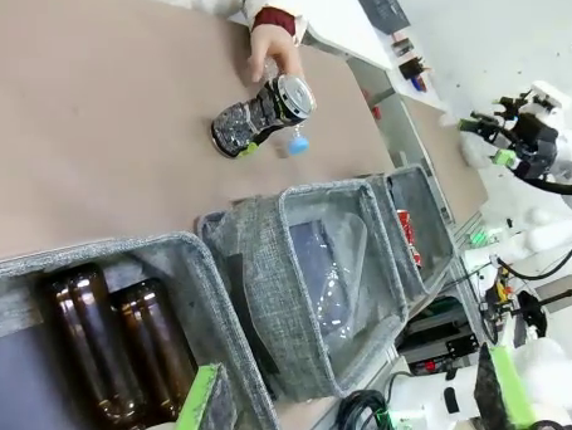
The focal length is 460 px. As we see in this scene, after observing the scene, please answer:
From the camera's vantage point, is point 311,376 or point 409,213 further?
point 409,213

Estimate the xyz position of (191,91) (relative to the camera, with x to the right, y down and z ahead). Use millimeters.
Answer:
(-121, -162, 570)

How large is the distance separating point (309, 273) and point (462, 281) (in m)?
1.451

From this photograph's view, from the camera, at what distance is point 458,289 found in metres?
1.854

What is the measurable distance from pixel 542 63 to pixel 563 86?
214 millimetres

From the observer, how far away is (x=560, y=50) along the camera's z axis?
260.2cm

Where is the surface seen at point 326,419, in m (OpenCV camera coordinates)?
(0.075, 0.367, 0.765)

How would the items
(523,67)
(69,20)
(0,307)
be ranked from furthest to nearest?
(523,67), (69,20), (0,307)

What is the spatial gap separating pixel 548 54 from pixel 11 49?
3.238 meters

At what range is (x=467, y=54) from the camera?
2.992 metres

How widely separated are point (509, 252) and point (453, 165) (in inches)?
20.11

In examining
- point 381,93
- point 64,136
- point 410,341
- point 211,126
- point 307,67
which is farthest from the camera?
point 410,341

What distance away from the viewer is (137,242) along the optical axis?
1.040 ft

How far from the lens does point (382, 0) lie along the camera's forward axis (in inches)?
71.54

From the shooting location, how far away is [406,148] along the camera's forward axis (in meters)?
1.781

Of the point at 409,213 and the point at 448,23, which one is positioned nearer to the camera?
the point at 409,213

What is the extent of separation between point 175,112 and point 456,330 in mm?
1944

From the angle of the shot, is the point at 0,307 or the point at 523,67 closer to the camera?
the point at 0,307

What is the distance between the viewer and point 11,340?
0.916 feet

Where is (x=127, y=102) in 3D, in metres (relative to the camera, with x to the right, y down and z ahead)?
(-0.173, -0.126, 0.471)

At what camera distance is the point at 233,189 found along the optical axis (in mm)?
565

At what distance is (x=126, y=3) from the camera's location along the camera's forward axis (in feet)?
1.724

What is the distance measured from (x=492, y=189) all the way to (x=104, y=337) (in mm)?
3069
